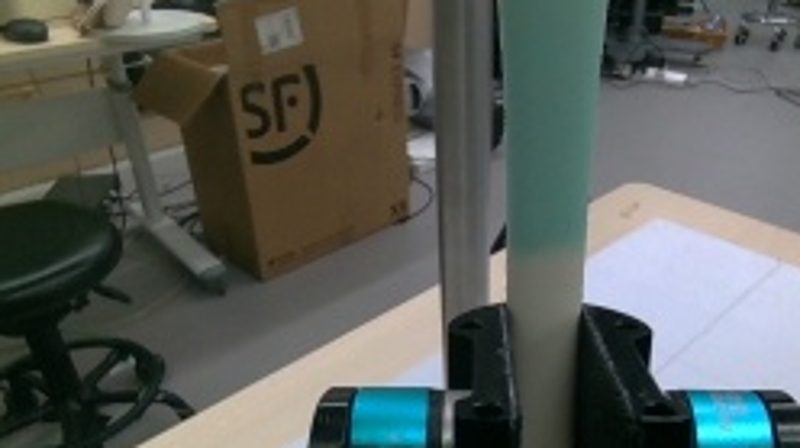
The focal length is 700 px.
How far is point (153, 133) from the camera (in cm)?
252.4
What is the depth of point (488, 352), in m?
0.089
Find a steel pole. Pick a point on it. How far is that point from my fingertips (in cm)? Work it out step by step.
Where the fingertips would meet: pixel (534, 378), depth ≈ 11.4 cm
Steel pole: pixel (462, 124), depth ≈ 21.5 cm
Ahead = object depth − fingertip depth = 21.5 − 11.4 = 10.1 cm
Right of the fingertips ≈ -1.3 cm
Down from the fingertips ≈ -7.1 cm
Straight-line distance = √(ahead² + right² + down²) = √(10.1² + (-1.3)² + (-7.1)²) = 12.4 cm
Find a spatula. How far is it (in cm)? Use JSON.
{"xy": [550, 140], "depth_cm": 8.5}
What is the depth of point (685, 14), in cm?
408.3
